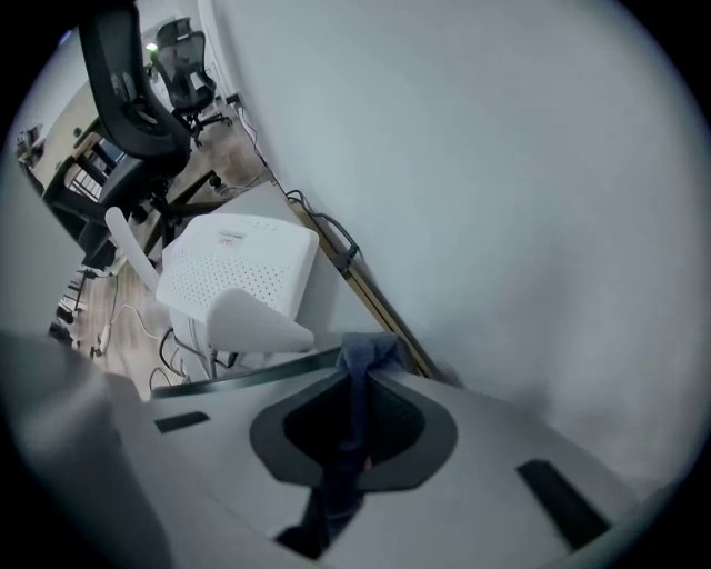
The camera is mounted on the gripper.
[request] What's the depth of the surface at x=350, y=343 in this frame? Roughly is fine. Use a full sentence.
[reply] The z-distance from the camera to the surface at x=350, y=343 is 0.11 metres.
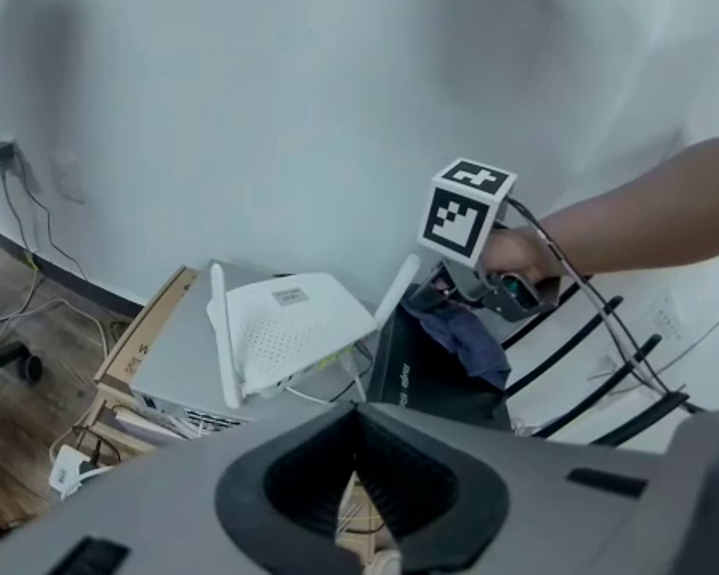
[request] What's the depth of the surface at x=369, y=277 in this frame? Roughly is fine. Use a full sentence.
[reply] The z-distance from the camera to the surface at x=369, y=277 is 0.43 metres.
